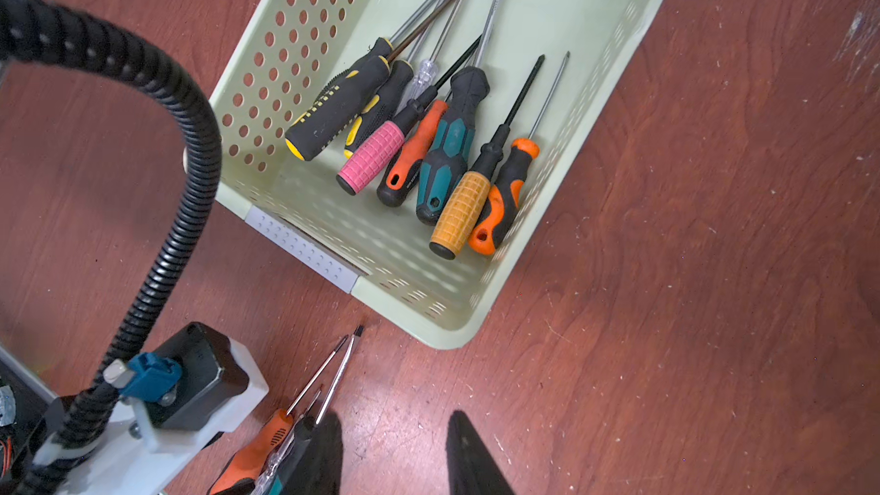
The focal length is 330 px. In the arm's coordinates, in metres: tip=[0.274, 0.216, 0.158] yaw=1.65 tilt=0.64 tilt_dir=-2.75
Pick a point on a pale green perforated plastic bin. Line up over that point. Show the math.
Pale green perforated plastic bin: at (583, 7)
Going straight down, the gripper lands at: (447, 352)
Offset right in the image ≈ 0.105 m
Offset up in the image ≈ 0.240 m
Image right, in the arm's axes = (cos(yaw), sin(yaw)) = (cos(1.65), sin(1.65)) = (-0.079, 0.997)
Image up, in the arm's axes = (-sin(yaw), cos(yaw)) = (-0.997, -0.079)
Move = offset right × image right + offset up × image up = 0.105 × (-0.079, 0.997) + 0.240 × (-0.997, -0.079) = (-0.248, 0.086) m
Goal = tip + move = (0.274, 0.216) + (-0.248, 0.086) = (0.026, 0.302) m
Length of the move = √((-0.248)² + 0.086²) = 0.262 m
Lined up before the move (within 0.02 m)? 0.262 ≥ 0.02, so no
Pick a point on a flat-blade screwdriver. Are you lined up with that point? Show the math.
Flat-blade screwdriver: at (444, 167)
Going straight down, the gripper lands at: (447, 352)
Offset right in the image ≈ 0.002 m
Offset up in the image ≈ 0.120 m
Image right, in the arm's axes = (cos(yaw), sin(yaw)) = (cos(1.65), sin(1.65)) = (-0.079, 0.997)
Image up, in the arm's axes = (-sin(yaw), cos(yaw)) = (-0.997, -0.079)
Move = offset right × image right + offset up × image up = 0.002 × (-0.079, 0.997) + 0.120 × (-0.997, -0.079) = (-0.120, -0.007) m
Goal = tip + move = (0.274, 0.216) + (-0.120, -0.007) = (0.154, 0.209) m
Length of the move = √((-0.120)² + (-0.007)²) = 0.120 m
Lined up (within 0.02 m)? 0.120 ≥ 0.02, so no
